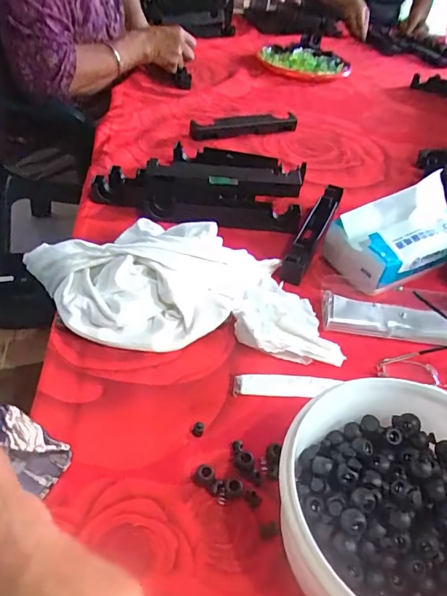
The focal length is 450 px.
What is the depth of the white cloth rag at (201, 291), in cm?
44.2
